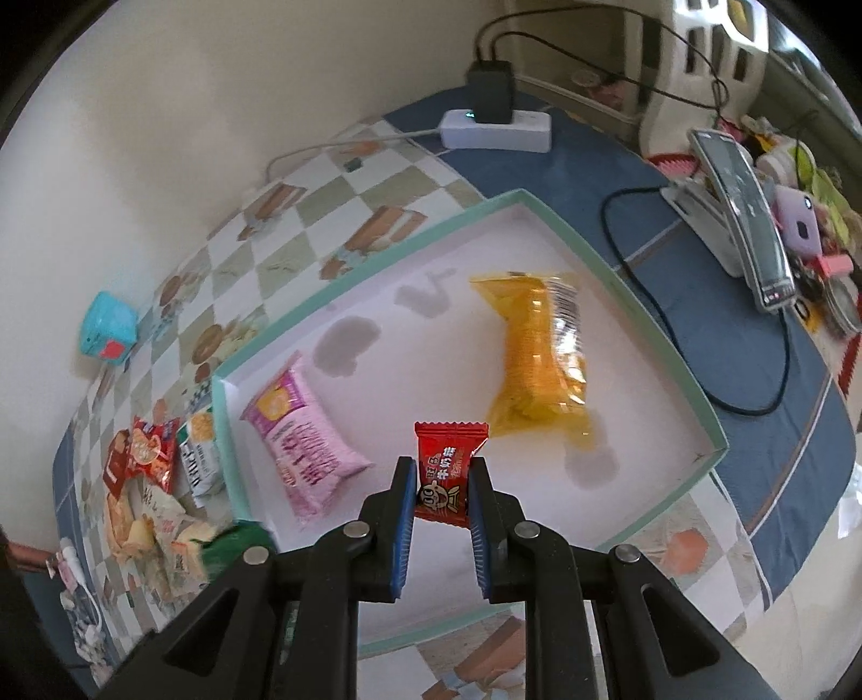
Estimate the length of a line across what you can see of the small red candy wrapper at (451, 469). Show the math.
Physical span ≈ 3.9 cm
Edge pixels: (451, 422), (451, 525)
Span in pixels = 525 − 422 = 103 px
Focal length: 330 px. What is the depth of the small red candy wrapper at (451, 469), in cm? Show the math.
Distance = focal length × physical span / span in pixels = 330 × 3.9 / 103 = 12.5 cm
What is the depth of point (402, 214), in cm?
27.4
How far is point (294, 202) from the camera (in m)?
0.328
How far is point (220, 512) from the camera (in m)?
0.223
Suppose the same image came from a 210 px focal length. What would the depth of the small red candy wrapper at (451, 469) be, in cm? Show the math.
Distance = focal length × physical span / span in pixels = 210 × 3.9 / 103 = 8.0 cm
